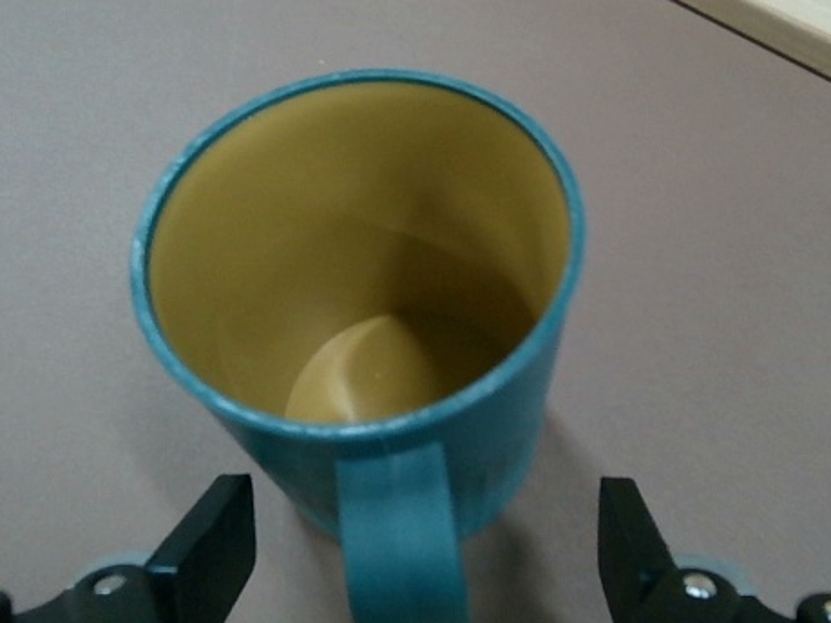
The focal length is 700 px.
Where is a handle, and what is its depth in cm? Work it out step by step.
Position in the image: (406, 576)
Endpoints: (344, 571), (458, 553)
Span in pixels = sqrt((458 - 344)^2 + (571 - 553)^2) = 115 px
Real span: about 1.7 cm
Depth = focal length * real span / span in pixels = 700 * 1.7 / 115 = 10.3 cm
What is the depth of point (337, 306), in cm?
20.8
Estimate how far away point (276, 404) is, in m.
0.195
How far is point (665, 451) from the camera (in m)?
0.201
